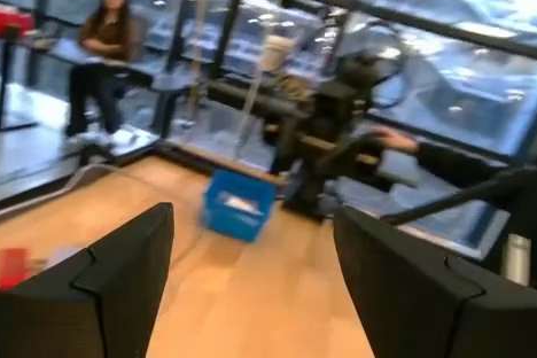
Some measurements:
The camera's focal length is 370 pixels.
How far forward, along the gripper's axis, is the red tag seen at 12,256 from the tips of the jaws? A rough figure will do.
20 centimeters along the approach axis.
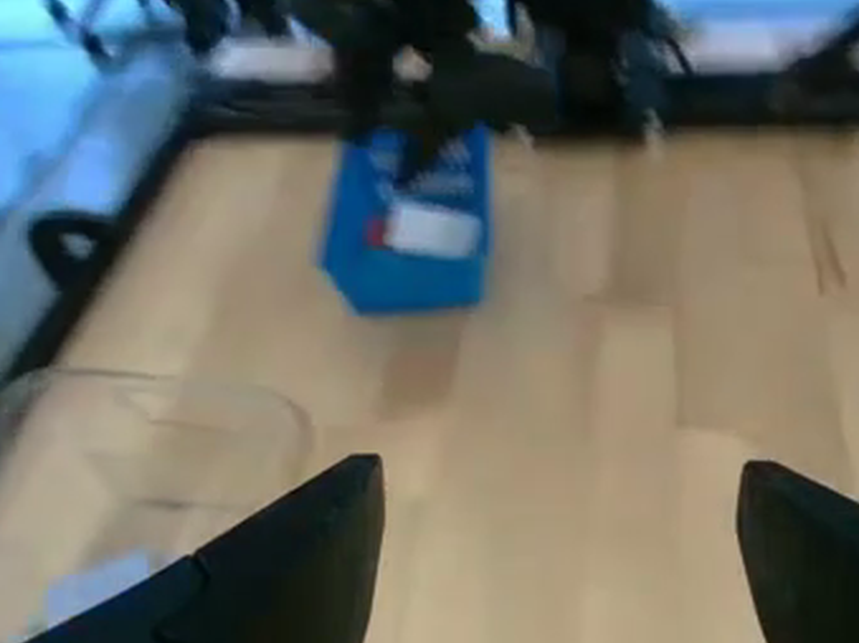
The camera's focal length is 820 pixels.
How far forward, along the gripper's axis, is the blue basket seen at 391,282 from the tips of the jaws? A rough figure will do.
43 centimeters along the approach axis.
